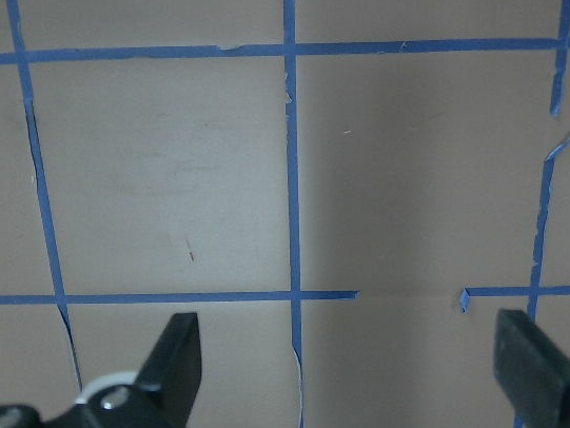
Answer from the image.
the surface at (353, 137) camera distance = 45 cm
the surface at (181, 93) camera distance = 44 cm
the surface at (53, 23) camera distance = 43 cm
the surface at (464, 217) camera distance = 46 cm
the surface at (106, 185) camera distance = 47 cm
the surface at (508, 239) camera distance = 47 cm
